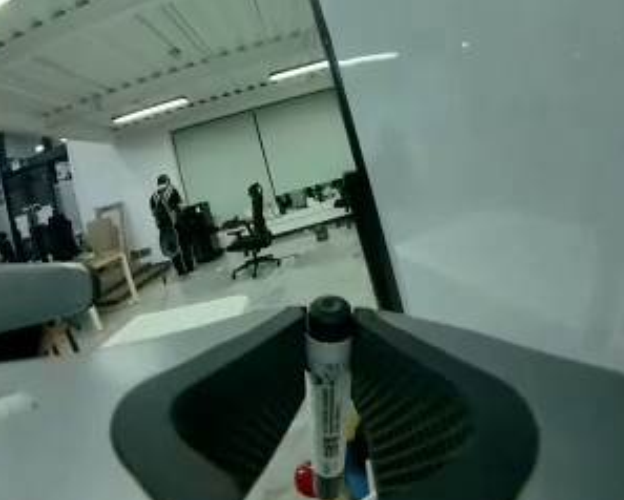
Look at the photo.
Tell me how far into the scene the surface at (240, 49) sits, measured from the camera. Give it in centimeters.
345.2 centimeters.
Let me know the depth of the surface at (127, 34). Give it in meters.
2.375 meters.
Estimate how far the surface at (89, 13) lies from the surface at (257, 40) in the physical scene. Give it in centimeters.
205.7 centimeters.
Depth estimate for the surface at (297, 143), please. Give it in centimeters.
421.1 centimeters.
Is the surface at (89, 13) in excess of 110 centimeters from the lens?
Yes.
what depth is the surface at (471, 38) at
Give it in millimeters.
82 millimeters.
